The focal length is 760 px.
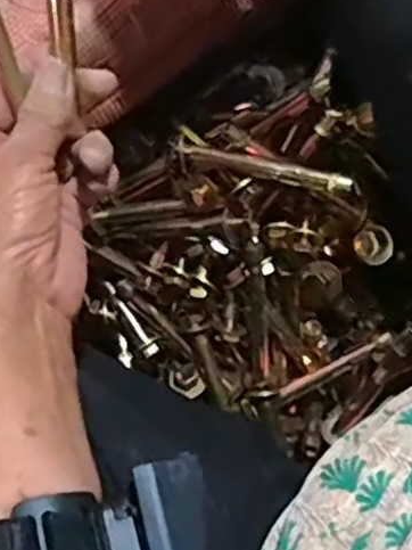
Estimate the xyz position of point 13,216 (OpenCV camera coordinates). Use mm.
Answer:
(-81, -24, 318)

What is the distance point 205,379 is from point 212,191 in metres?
0.135

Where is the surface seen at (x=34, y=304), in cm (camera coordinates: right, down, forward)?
(-7.3, 1.2, 32.3)

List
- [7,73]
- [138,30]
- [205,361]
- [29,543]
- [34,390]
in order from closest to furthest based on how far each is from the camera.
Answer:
[29,543] → [34,390] → [7,73] → [138,30] → [205,361]

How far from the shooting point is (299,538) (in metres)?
0.344

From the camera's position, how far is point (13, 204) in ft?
1.044

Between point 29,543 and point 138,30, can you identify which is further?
point 138,30

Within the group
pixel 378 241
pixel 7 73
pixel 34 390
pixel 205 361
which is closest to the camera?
pixel 34 390

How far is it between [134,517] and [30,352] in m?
0.079

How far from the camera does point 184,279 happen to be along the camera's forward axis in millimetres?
502

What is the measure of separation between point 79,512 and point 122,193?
0.852 ft

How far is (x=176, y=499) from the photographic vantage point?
317 millimetres

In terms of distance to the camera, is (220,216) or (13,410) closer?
(13,410)

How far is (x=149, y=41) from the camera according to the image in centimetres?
43.0

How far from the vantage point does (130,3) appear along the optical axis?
407 millimetres

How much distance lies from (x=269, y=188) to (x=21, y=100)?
16.8cm

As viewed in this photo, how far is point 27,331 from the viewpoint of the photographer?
0.315 m

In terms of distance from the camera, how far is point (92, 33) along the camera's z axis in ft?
1.319

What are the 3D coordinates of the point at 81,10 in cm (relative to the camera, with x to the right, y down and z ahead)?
(-6.6, -13.9, 39.7)

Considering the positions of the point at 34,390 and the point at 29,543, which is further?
the point at 34,390

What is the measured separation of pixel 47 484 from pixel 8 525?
0.022 m

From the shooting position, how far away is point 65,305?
1.110 feet
